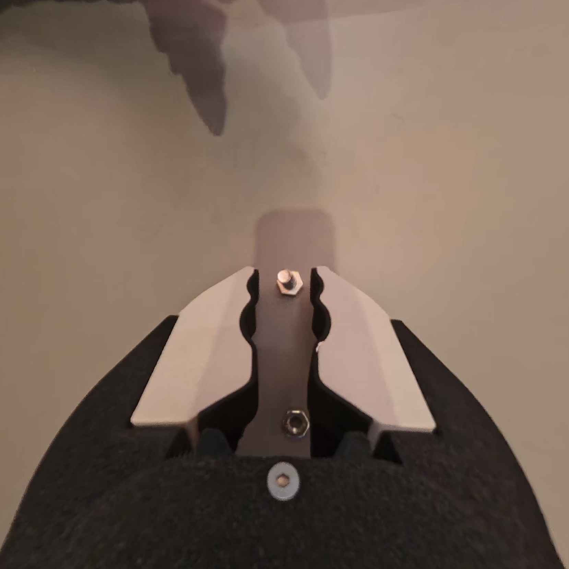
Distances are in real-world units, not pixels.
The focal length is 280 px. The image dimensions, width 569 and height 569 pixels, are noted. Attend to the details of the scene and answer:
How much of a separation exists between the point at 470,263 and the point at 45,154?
282 mm

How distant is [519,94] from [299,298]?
0.18 m

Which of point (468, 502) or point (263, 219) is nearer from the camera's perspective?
point (468, 502)

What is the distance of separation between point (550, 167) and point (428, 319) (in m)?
0.11

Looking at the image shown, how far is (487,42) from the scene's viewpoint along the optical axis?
0.17 metres

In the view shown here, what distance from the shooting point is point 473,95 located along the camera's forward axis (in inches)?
6.66

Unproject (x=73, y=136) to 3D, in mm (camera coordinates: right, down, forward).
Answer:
(-144, -101, 192)

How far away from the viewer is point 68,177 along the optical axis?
188 mm

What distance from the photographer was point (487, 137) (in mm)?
165

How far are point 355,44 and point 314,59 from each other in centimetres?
2.8

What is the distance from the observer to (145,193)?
0.18 metres

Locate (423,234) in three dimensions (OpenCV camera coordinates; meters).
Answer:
(0.080, -0.029, 0.161)

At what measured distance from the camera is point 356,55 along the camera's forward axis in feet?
0.59

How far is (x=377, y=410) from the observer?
6.5 cm

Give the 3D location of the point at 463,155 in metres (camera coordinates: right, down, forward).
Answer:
(0.106, -0.076, 0.165)

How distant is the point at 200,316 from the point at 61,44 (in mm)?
251

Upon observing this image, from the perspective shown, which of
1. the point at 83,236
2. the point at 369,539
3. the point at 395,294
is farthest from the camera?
the point at 83,236

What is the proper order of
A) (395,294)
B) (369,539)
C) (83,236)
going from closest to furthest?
(369,539) → (395,294) → (83,236)

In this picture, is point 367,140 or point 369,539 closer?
point 369,539

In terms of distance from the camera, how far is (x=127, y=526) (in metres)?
0.04

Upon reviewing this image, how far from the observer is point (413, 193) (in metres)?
0.17

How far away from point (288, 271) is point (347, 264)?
0.04 meters

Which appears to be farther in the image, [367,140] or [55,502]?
[367,140]
